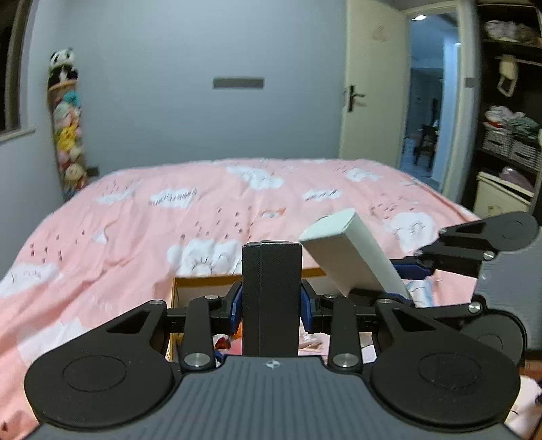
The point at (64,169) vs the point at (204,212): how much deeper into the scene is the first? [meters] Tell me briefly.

Roughly 0.83 metres farther from the camera.

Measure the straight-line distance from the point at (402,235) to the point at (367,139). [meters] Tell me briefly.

It comes to 1.94 metres.

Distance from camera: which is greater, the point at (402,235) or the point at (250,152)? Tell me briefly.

I'd go with the point at (250,152).

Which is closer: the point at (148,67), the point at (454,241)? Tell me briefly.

the point at (454,241)

